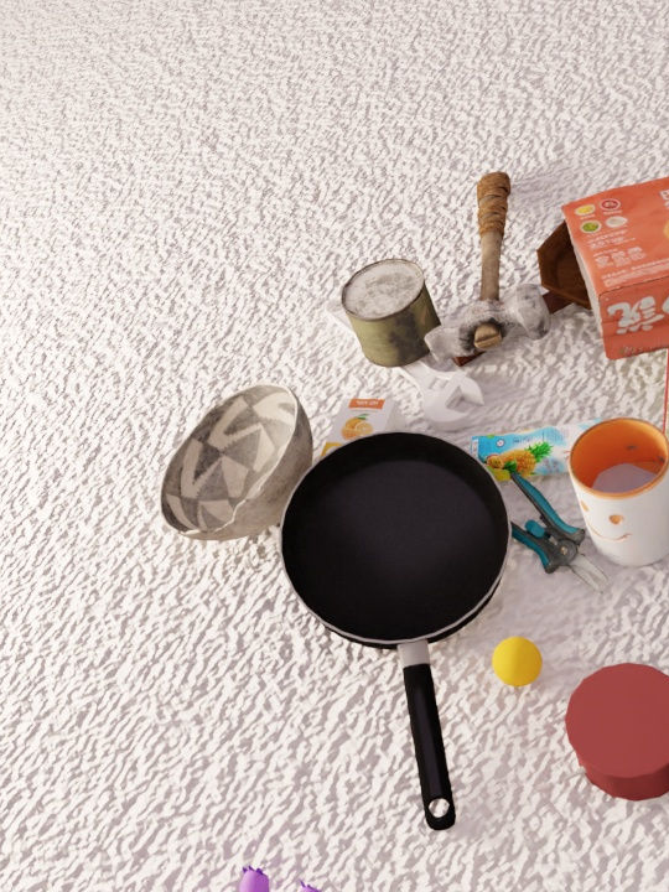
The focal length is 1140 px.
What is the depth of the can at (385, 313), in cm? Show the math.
Opposite edges: (372, 263), (410, 364)
Real size across the view ≈ 11.2 cm
Size in pixels = √((410 − 372)² + (364 − 263)²) = 108 px
Depth = focal length × real size / size in pixels = 1140 × 11.2 / 108 = 118.2 cm
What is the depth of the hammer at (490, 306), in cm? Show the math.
Opposite edges: (487, 174), (487, 350)
Real size across the view ≈ 19.0 cm
Size in pixels = 350 − 174 = 176 px
Depth = focal length × real size / size in pixels = 1140 × 19.0 / 176 = 123.1 cm
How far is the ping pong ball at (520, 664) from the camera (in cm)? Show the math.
Opposite edges: (491, 660), (542, 660)
Real size across the view ≈ 4.1 cm
Size in pixels = 542 − 491 = 51 px
Depth = focal length × real size / size in pixels = 1140 × 4.1 / 51 = 91.6 cm
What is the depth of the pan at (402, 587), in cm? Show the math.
Opposite edges: (490, 475), (424, 817)
Real size across the view ≈ 29.7 cm
Size in pixels = √((490 − 424)² + (817 − 475)²) = 348 px
Depth = focal length × real size / size in pixels = 1140 × 29.7 / 348 = 97.3 cm
